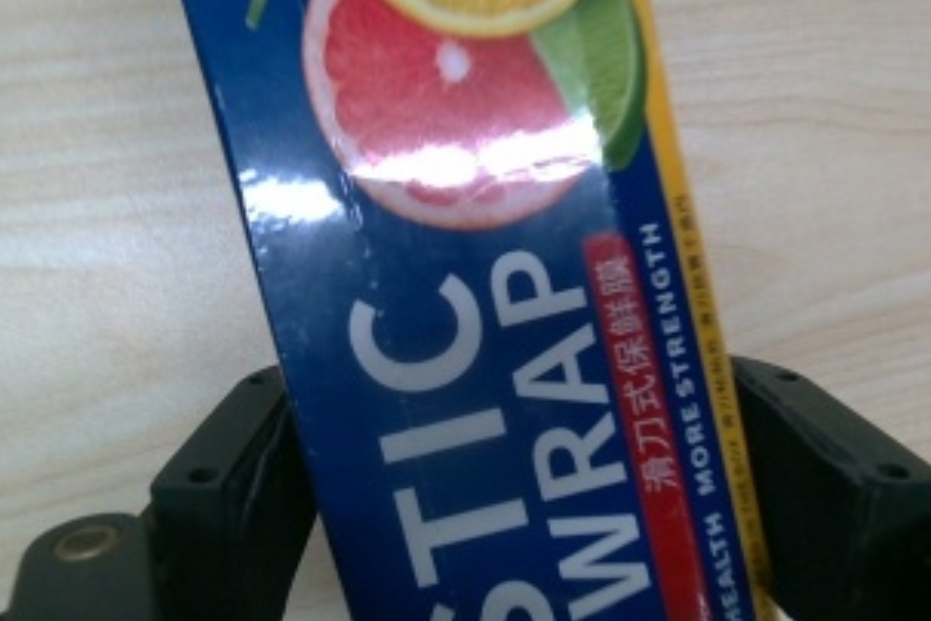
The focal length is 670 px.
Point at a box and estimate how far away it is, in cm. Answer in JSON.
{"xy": [493, 379], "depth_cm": 7.0}
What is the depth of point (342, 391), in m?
0.070
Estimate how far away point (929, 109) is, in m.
0.139
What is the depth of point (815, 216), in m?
0.137
